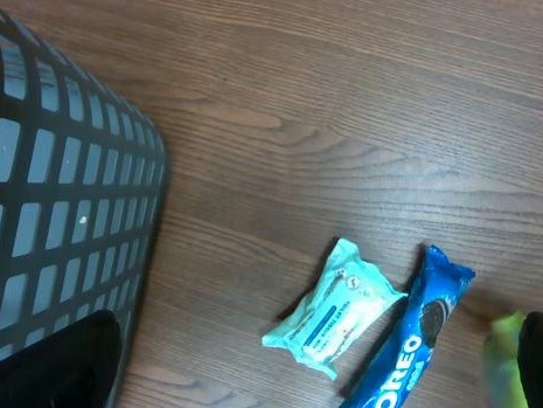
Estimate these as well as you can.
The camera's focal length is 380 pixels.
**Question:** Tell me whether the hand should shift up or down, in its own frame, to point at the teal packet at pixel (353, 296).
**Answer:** down

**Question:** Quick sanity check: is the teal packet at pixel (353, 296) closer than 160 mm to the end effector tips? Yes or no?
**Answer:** no

